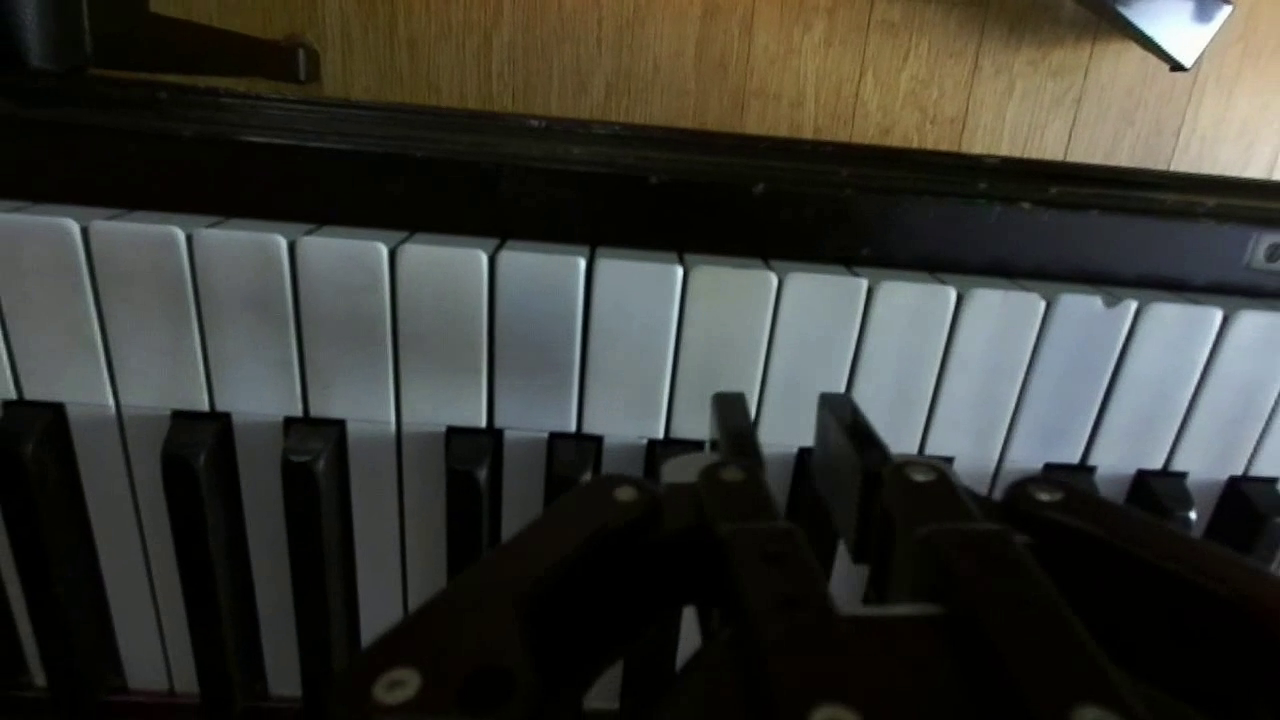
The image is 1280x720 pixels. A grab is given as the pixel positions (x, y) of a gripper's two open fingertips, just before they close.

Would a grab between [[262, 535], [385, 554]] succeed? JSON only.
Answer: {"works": true}

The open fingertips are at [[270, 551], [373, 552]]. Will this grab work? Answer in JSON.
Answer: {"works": true}

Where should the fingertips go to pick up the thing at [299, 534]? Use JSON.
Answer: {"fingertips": [[258, 550], [387, 558]]}

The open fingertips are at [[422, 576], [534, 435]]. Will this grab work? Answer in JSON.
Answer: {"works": false, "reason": "slips"}

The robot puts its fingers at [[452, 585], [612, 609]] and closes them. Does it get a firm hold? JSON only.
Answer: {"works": false, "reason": "misses"}

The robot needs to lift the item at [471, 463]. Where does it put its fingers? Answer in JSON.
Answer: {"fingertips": [[382, 489], [570, 509]]}

